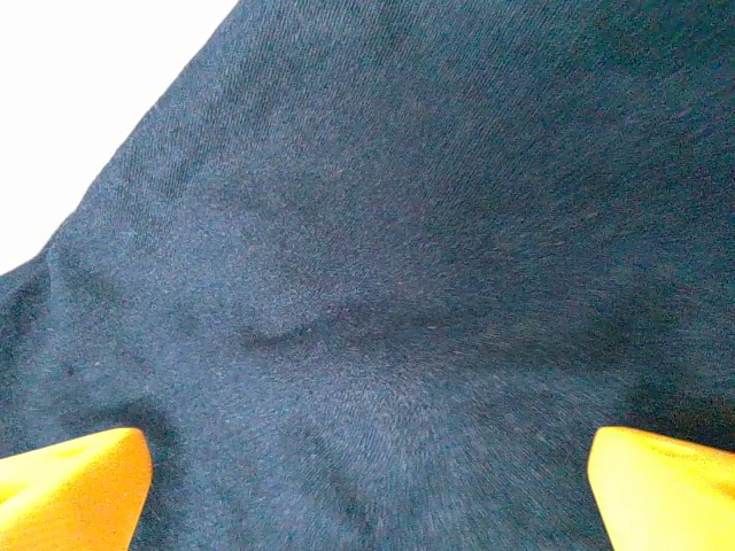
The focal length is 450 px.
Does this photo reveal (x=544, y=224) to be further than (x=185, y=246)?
No

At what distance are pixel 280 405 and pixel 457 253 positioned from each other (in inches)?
3.01

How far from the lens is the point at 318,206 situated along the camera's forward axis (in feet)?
0.481

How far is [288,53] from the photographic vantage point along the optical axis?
14.8cm

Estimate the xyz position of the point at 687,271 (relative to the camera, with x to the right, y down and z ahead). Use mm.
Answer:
(69, -2, 96)

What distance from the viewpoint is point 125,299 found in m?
0.194

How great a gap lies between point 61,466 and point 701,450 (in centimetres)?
10.9

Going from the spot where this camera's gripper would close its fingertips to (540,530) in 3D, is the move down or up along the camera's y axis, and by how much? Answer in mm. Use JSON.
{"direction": "down", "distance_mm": 25}

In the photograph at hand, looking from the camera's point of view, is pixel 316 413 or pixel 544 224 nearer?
pixel 544 224

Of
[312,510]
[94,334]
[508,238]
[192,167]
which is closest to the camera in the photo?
[508,238]

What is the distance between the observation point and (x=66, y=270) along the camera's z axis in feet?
0.687

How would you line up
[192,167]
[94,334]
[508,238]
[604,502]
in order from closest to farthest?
[604,502]
[508,238]
[192,167]
[94,334]

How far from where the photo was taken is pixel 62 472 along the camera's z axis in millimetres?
71

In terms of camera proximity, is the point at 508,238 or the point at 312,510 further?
the point at 312,510

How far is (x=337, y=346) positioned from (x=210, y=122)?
9.4 cm

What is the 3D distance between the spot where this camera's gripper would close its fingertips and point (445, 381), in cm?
3.5

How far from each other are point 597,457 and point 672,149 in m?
0.068

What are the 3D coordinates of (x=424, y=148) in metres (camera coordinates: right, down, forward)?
(0.016, -0.037, 0.128)

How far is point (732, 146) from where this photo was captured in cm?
9.2

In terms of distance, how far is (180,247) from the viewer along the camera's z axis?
17.9cm

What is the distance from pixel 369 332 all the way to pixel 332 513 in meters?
0.057

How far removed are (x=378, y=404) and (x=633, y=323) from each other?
6.9 centimetres

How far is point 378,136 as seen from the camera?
0.136m

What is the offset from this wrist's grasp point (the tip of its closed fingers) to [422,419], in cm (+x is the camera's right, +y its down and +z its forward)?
(1.4, 0.2, 2.9)

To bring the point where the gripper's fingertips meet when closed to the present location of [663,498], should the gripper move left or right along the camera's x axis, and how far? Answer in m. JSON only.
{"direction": "right", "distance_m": 0.048}

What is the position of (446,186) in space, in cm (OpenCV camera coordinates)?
(2.1, -2.5, 12.2)

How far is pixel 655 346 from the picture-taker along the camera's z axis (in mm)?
99
